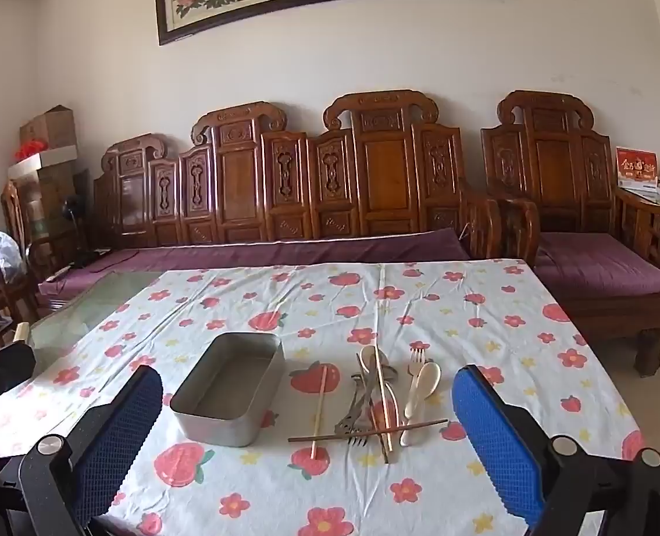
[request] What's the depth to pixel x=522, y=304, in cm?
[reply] About 68.6 cm
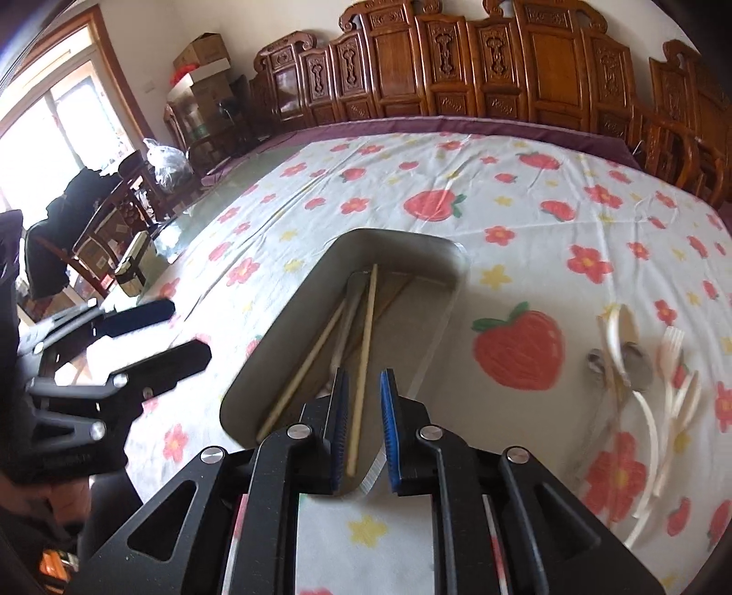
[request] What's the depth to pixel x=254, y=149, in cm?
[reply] About 134.6 cm
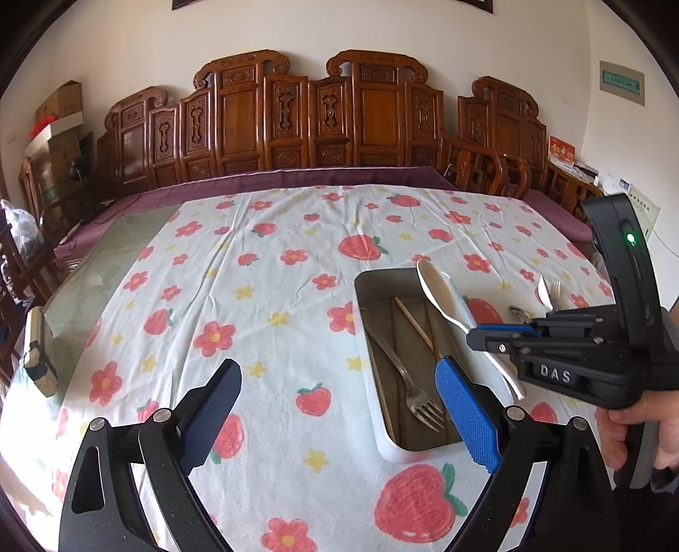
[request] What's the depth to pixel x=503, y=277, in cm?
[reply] About 39.0 cm
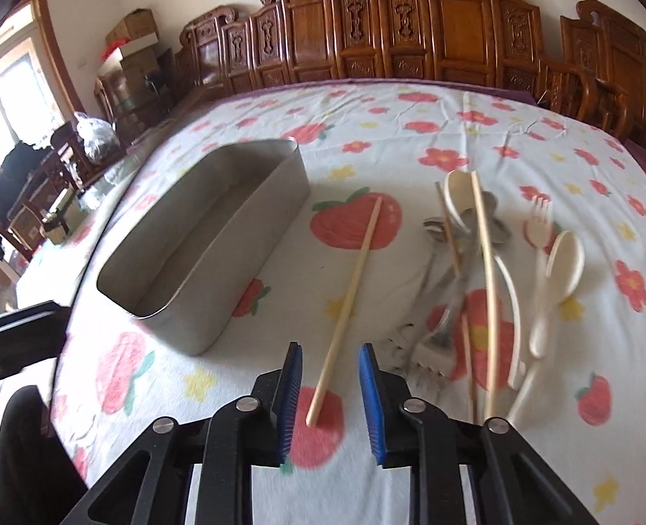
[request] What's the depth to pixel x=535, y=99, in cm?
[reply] About 73.1 cm
